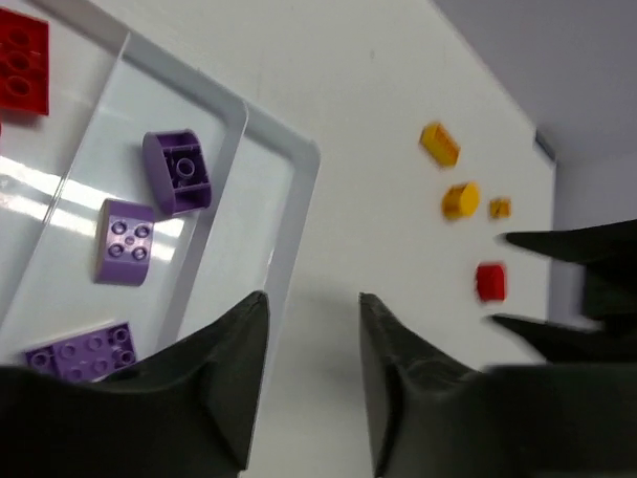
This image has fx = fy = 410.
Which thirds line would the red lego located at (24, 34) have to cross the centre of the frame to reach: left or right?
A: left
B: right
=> B
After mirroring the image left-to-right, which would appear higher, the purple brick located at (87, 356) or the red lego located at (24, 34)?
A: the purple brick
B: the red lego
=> B
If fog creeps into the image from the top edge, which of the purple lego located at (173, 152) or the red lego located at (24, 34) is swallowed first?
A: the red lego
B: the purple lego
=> A
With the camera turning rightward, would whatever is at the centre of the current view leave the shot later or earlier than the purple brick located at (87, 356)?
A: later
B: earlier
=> A
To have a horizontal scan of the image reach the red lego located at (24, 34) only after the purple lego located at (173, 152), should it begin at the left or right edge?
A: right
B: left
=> A
